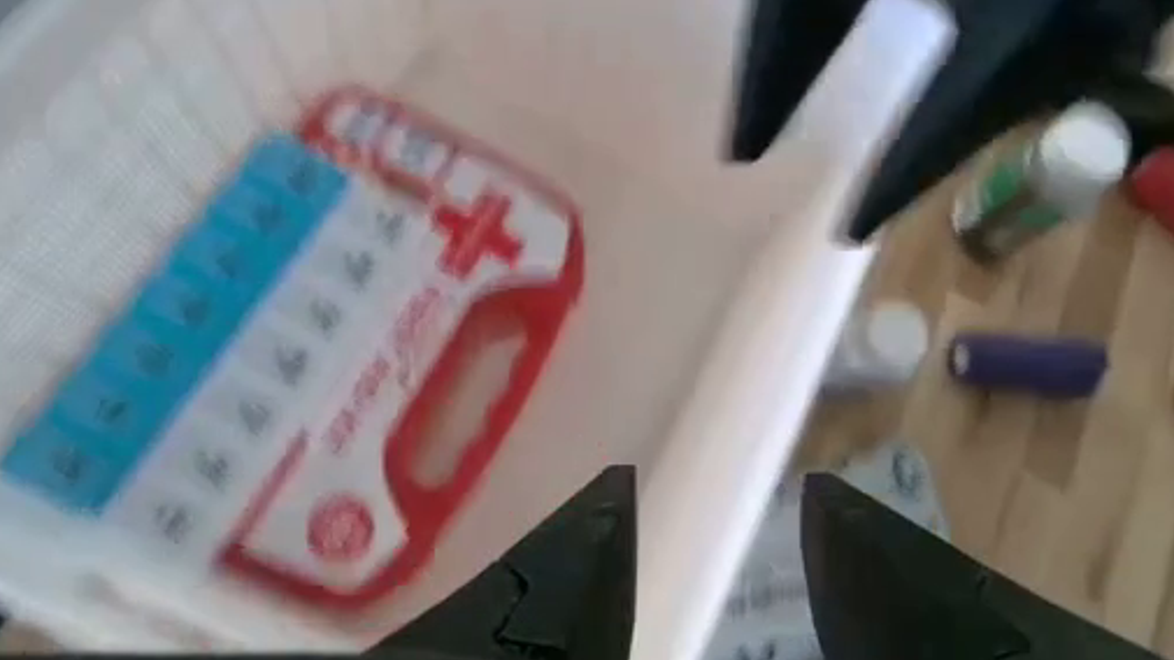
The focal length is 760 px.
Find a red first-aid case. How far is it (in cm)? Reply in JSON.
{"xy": [375, 475], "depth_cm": 35.7}
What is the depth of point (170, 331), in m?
0.334
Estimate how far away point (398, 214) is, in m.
0.384
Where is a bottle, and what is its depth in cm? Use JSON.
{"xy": [1047, 177], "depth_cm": 48.7}
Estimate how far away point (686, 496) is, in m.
0.364
